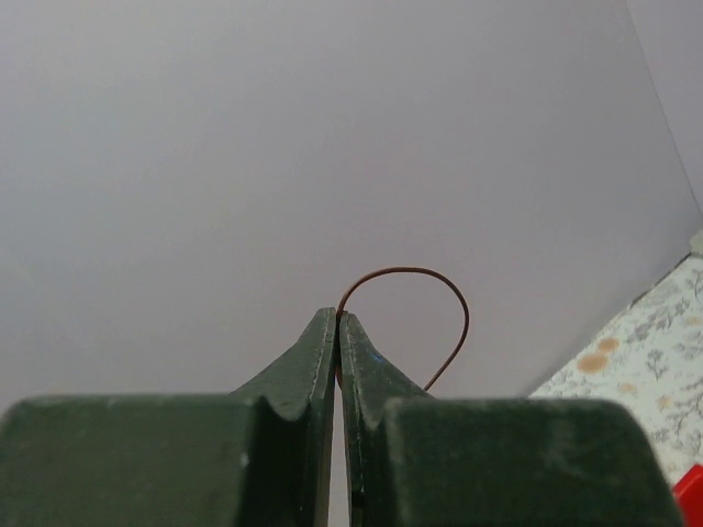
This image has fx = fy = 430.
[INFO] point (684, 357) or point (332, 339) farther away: point (684, 357)
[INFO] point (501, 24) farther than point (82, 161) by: 11.3 cm
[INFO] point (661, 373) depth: 53.3 cm
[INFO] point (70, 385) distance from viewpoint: 45.1 cm
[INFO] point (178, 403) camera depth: 3.4 cm
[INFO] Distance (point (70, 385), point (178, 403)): 51.2 cm
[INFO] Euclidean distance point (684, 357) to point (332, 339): 61.2 cm
